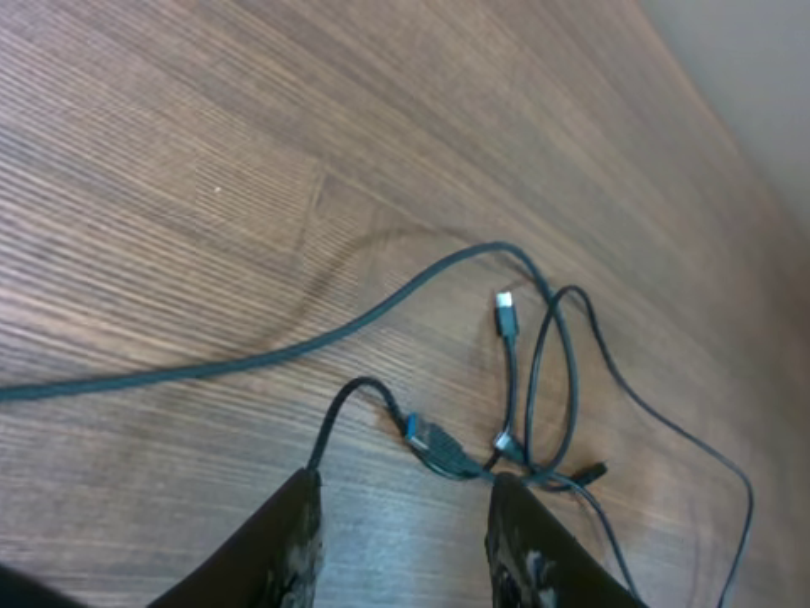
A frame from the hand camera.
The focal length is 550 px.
Along the approach axis only, how far from the fingertips to the free plug @ (502,304), in centimetres? No need to be exact. -> Measured along the approach axis, the fingertips are short of the free plug @ (502,304) by 19 cm.
In which direction and by how much should the end effector translate sideways to align with the free plug @ (502,304), in centimetres? No need to be exact. -> For the fingers to line up with the free plug @ (502,304), the hand should shift 5 cm to the right.
